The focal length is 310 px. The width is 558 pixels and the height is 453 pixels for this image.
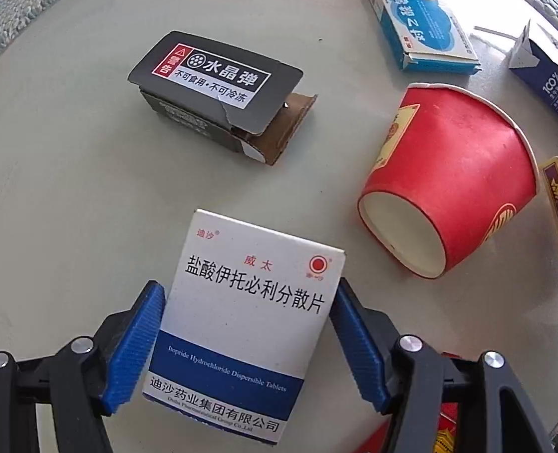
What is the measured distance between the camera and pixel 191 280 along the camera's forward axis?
110 millimetres

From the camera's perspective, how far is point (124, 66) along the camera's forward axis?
193mm

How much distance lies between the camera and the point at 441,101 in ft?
0.435

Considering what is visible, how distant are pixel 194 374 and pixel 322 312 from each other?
0.054 metres

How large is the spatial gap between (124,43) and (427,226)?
25.8 cm

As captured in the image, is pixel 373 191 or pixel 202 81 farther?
pixel 202 81

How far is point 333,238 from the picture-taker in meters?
0.156

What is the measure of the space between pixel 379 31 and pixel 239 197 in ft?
0.530

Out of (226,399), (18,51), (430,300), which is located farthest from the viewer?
(18,51)

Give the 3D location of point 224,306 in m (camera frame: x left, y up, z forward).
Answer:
(0.020, -0.029, 0.108)

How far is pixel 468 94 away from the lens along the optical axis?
128 mm

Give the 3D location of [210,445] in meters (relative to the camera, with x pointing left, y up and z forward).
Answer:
(0.033, -0.121, 0.134)

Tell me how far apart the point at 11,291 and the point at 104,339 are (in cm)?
16.6

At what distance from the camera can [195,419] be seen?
0.102 metres

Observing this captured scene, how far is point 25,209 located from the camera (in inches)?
6.73

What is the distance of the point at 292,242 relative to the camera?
0.111 meters

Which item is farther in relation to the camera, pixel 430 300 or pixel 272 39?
pixel 272 39

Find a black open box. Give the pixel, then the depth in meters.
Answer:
(214,89), 0.150 meters

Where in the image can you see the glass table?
(50,179)

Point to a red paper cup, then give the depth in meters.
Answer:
(449,179), 0.108 meters
